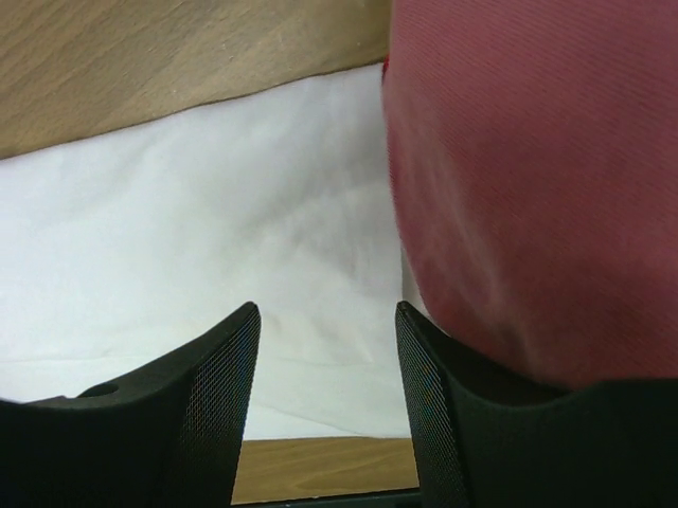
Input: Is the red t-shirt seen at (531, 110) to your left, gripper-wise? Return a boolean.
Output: false
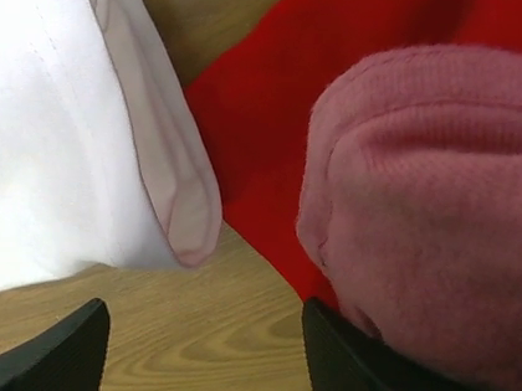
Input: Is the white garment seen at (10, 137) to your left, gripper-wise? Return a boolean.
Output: true
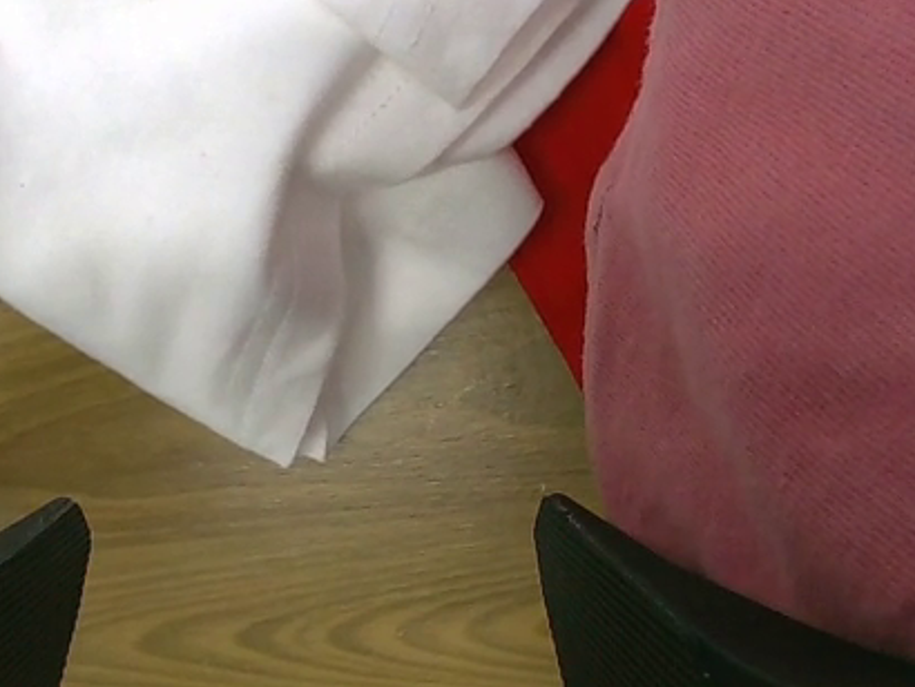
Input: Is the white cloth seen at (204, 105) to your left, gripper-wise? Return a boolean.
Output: true
